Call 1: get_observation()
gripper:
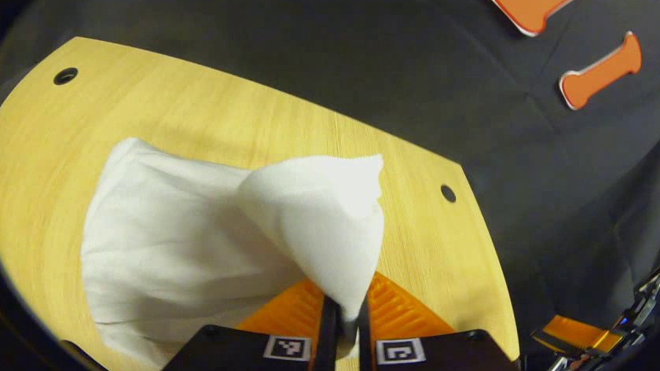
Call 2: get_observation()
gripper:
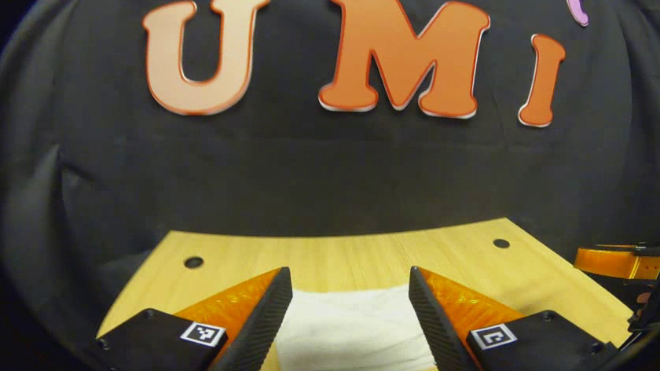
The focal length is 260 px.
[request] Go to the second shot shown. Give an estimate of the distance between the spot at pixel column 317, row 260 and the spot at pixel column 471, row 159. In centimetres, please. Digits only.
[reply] 45.1
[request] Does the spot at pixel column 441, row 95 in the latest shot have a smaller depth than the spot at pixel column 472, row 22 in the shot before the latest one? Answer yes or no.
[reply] No.
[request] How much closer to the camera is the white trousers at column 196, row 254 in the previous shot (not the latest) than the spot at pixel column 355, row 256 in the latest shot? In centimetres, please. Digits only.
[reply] 40.1
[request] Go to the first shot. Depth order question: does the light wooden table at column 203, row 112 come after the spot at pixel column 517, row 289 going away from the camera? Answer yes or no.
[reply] No.
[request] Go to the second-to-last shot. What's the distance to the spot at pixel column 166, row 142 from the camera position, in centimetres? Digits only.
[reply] 28.7
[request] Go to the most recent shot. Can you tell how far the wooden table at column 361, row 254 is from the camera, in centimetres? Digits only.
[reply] 58.8
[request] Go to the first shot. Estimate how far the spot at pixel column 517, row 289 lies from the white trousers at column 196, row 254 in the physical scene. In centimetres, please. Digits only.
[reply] 107.4
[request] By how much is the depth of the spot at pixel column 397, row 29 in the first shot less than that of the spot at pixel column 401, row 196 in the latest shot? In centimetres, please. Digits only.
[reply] 29.1
